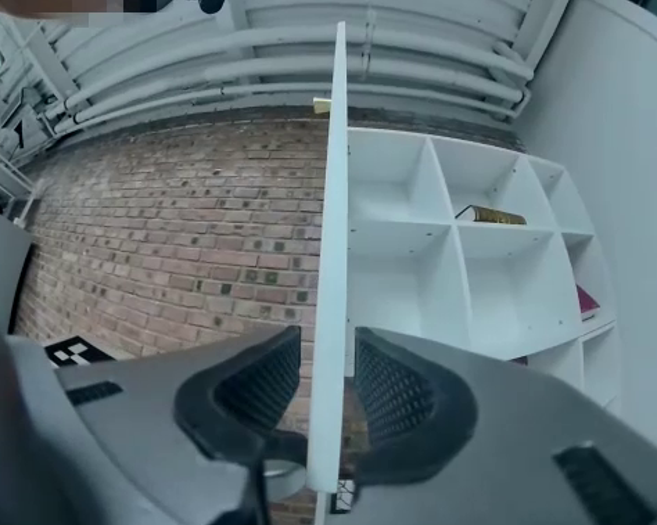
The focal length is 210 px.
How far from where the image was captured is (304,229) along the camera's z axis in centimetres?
78.0

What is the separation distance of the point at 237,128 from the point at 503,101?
161.3 cm

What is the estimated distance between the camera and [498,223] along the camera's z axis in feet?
1.478

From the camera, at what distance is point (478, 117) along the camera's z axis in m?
1.010

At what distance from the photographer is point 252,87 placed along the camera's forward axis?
874mm

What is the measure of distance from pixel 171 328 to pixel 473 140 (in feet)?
5.727

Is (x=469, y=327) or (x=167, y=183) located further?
(x=167, y=183)

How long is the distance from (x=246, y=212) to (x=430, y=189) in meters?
0.684

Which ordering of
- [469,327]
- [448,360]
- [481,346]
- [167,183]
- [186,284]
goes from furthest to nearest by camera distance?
[167,183], [186,284], [481,346], [469,327], [448,360]

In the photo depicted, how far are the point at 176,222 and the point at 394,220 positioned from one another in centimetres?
88.4

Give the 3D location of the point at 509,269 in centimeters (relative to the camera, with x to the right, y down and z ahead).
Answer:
(67.3, 4.9, 64.7)

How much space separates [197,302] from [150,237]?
40.7 centimetres

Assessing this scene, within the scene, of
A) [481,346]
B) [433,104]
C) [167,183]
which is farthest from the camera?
[433,104]

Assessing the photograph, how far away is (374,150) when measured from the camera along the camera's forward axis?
1.992 ft

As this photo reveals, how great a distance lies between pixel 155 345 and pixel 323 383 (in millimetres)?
861

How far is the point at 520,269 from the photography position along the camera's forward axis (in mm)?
596

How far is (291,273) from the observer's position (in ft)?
2.398

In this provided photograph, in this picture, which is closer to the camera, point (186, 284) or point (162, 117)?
point (186, 284)

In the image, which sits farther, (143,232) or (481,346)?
(143,232)

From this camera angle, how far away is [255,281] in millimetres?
721

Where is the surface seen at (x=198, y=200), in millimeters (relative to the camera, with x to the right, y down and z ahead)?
(-582, -263, 820)

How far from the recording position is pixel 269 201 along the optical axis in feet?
2.680

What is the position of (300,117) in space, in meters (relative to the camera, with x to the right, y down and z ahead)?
(-0.161, -0.804, 0.988)
